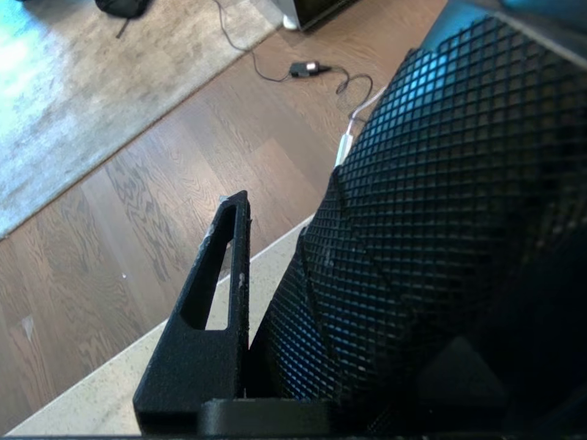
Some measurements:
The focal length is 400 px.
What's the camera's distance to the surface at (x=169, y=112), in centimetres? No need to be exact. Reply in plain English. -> The camera is separated from the surface at (x=169, y=112) by 164 cm.
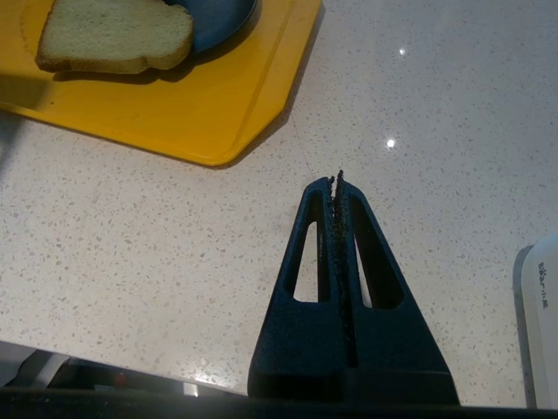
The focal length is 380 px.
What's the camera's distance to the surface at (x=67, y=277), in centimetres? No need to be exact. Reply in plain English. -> The camera is separated from the surface at (x=67, y=277) by 29 cm.
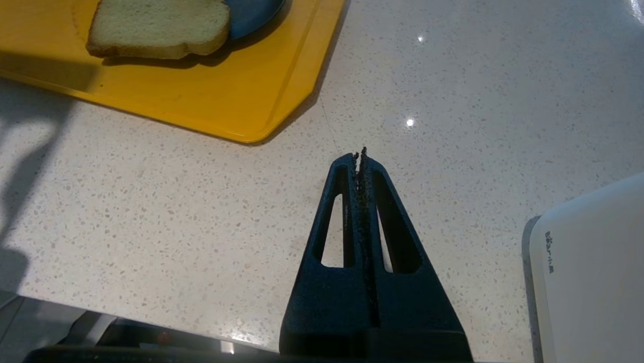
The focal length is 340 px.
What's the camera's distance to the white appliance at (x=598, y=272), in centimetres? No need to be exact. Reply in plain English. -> The camera is separated from the white appliance at (x=598, y=272) by 23 cm.
